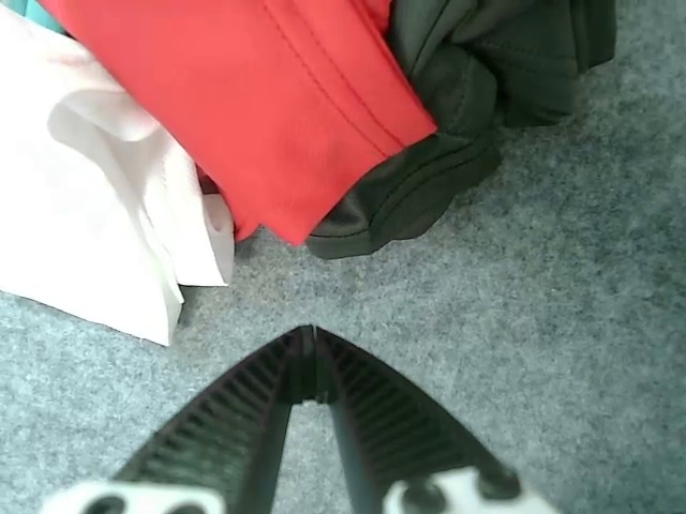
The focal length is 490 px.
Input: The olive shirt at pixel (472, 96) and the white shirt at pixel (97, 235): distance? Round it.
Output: 5 inches
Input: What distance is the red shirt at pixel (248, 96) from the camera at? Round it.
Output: 5 inches
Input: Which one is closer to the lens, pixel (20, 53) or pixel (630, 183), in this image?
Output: pixel (20, 53)
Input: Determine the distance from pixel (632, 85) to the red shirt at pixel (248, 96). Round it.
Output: 5 inches
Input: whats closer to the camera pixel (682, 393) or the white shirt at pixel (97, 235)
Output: the white shirt at pixel (97, 235)
